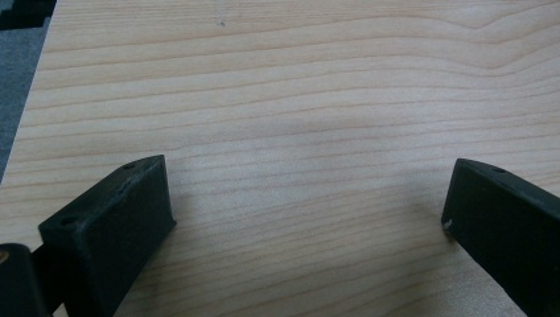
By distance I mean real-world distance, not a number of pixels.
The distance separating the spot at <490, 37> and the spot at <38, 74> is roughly 20cm.
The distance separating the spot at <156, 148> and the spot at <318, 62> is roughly 8cm.
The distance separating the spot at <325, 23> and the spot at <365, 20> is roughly 2cm.
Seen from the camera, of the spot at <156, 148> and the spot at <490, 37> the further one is the spot at <490, 37>.
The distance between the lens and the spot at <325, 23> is 14cm.
